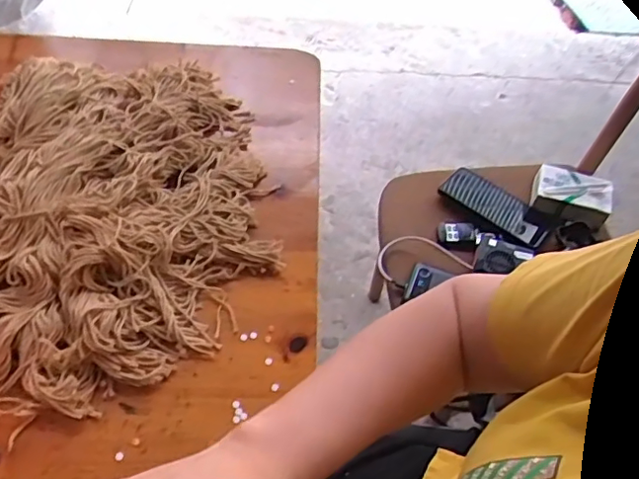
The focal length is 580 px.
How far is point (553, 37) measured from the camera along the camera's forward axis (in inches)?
70.37

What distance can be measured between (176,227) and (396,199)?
1.539 feet

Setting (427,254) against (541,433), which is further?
(427,254)

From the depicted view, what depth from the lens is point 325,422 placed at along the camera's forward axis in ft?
1.07

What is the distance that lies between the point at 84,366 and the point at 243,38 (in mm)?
1462

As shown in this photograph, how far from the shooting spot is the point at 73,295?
42.7 cm

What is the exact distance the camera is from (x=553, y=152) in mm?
1554

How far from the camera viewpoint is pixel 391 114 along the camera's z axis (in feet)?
4.92

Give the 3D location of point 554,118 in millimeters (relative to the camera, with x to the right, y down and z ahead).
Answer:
(634, -328, 1552)

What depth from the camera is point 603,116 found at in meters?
1.62

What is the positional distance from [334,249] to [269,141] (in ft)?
2.47

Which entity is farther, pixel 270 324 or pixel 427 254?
pixel 427 254

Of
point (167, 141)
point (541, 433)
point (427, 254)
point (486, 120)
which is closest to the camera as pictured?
point (541, 433)

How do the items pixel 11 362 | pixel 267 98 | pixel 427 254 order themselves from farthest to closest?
pixel 427 254 → pixel 267 98 → pixel 11 362

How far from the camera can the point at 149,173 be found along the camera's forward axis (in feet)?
1.59

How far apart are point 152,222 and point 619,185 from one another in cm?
136.0

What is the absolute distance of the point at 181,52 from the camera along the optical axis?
23.19 inches

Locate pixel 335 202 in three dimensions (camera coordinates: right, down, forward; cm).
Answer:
(3.7, -8.5, 134.3)

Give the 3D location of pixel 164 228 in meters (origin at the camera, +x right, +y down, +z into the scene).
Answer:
(-0.124, -0.009, 0.462)

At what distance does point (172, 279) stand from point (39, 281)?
9.7 cm

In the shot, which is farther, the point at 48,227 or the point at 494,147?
the point at 494,147

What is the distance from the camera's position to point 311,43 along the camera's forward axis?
1.68 m

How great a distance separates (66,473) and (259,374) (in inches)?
5.71
